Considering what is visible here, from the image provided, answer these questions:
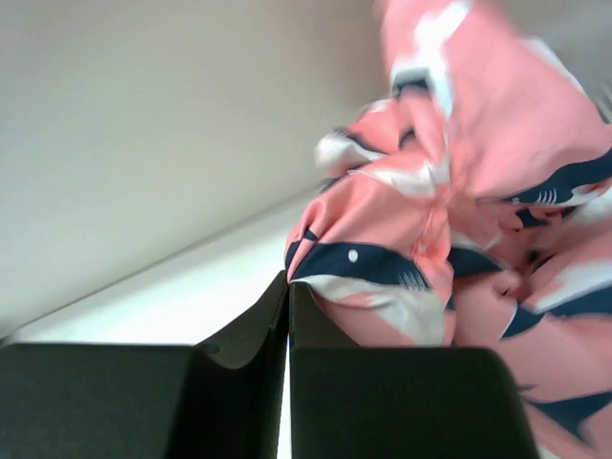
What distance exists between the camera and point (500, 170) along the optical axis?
0.498 feet

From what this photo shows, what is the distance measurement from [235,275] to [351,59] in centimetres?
37.0

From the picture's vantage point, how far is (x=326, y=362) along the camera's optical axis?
32 mm

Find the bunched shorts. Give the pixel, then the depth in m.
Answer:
[460,191], 0.155 m

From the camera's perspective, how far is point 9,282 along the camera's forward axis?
0.57 metres

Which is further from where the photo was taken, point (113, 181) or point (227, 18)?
point (113, 181)

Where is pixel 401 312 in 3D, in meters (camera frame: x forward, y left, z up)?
(0.134, -0.034, -0.030)

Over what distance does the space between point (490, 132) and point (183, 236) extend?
1.588 feet

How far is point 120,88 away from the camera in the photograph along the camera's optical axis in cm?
28.9

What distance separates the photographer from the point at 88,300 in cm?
70.8

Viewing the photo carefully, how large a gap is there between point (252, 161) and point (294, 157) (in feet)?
0.16

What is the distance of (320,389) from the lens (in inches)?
1.22

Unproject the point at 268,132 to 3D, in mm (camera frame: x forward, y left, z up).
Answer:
(380, 38, 98)

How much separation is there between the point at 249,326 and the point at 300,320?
0.01m

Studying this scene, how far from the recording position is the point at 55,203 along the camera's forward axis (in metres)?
0.41

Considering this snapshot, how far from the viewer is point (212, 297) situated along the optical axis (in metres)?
0.59

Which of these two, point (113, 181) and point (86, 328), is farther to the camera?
point (86, 328)

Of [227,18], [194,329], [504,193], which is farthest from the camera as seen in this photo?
[194,329]
